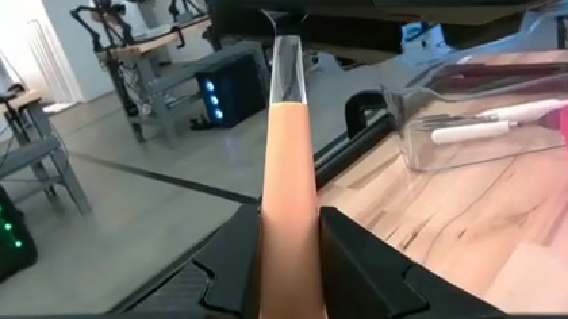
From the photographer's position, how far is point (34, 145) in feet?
8.120

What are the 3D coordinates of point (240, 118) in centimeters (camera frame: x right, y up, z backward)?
(-35.5, 32.7, -344.9)

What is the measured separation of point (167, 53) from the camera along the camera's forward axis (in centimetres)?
368.4

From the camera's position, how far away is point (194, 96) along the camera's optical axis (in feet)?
11.527

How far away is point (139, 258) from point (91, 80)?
137.54 inches

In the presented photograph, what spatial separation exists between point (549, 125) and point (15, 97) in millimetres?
2606

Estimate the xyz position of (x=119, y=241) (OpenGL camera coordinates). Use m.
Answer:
(-0.875, -0.434, -2.267)

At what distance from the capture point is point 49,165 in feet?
9.379

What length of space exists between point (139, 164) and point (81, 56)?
240.2cm

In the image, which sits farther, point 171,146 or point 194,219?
point 171,146

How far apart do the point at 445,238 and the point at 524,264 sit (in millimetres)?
64

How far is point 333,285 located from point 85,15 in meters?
3.967

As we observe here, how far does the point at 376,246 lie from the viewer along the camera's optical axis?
0.084 metres

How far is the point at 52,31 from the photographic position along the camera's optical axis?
4645mm

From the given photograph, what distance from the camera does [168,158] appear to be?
3192 mm

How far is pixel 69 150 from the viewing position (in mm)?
4012

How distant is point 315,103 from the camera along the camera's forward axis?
3.382m

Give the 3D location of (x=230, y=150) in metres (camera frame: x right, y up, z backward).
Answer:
(-0.374, 0.061, -3.002)

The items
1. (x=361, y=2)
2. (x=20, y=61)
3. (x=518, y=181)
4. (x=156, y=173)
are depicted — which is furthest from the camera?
(x=20, y=61)

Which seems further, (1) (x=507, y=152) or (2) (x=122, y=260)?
(2) (x=122, y=260)

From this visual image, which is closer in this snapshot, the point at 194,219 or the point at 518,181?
the point at 518,181

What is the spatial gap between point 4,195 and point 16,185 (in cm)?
72.7

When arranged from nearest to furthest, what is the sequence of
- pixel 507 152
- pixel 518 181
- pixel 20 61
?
pixel 518 181
pixel 507 152
pixel 20 61
